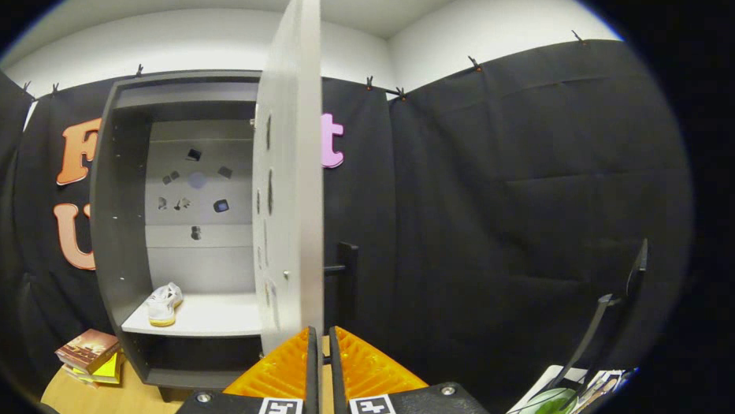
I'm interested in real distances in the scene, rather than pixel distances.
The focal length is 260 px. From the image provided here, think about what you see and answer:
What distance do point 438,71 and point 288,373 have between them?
1814mm

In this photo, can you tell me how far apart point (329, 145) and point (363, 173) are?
0.648 feet

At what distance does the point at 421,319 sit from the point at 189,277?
2.994 feet

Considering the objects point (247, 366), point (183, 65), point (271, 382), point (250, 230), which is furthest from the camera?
point (183, 65)

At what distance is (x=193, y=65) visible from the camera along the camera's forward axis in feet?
3.21

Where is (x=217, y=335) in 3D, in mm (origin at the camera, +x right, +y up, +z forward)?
(-289, -296, 391)

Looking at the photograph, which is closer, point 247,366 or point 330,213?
point 247,366

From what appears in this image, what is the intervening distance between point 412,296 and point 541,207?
677mm

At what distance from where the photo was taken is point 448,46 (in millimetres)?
1341

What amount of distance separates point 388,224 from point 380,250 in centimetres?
13.5

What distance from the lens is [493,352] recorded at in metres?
0.71

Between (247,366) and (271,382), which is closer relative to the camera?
(271,382)

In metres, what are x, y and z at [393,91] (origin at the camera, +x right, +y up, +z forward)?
(0.155, 0.670, 1.190)

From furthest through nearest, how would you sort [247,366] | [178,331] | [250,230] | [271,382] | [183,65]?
[183,65], [250,230], [247,366], [178,331], [271,382]

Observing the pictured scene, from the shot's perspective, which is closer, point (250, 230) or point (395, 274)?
point (250, 230)

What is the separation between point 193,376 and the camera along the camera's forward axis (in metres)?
0.38

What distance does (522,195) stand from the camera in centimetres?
74.1

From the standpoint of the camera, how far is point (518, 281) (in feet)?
2.35

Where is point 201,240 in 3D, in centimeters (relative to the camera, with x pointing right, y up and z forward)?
(-46.3, -10.5, 61.2)

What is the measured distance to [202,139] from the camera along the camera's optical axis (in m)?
0.62

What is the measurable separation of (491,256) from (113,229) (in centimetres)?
107.9

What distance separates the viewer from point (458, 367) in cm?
79.9

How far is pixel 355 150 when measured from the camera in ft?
3.55
